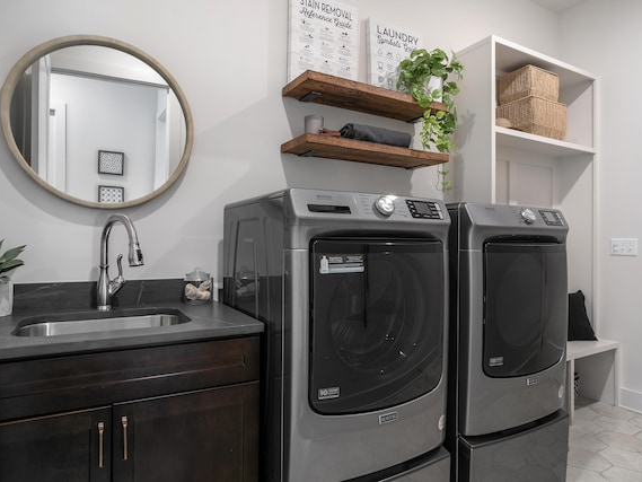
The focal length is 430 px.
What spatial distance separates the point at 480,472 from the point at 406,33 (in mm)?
2275

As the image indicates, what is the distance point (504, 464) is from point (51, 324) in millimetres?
1837

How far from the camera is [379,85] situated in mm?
2407

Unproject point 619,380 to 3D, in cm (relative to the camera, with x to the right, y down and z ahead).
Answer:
(203, 95, 295)

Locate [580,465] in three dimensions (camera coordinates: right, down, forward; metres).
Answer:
(1.32, 1.14, 2.20)

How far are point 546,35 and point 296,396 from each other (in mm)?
3429

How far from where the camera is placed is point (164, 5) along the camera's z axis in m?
1.90

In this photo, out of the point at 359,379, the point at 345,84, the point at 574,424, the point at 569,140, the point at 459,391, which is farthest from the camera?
the point at 569,140

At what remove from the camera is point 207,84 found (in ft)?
6.55

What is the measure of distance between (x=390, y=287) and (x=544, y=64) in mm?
2270

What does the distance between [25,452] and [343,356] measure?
2.95 feet

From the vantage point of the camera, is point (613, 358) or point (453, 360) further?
point (613, 358)

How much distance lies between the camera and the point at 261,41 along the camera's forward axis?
83.6 inches

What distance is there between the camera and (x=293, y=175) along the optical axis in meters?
2.24

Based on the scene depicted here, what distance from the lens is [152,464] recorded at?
128 centimetres

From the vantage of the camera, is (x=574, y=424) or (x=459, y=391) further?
(x=574, y=424)

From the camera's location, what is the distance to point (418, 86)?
91.5 inches

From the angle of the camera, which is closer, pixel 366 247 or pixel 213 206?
pixel 366 247

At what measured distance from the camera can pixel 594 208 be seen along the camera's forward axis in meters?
3.05

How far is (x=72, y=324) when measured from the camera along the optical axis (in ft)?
5.27

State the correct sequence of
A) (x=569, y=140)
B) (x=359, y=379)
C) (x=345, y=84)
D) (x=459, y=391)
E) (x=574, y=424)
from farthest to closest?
(x=569, y=140) → (x=574, y=424) → (x=345, y=84) → (x=459, y=391) → (x=359, y=379)

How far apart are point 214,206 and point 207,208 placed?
4 cm

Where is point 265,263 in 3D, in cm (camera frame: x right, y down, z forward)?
(-19, 8, 152)
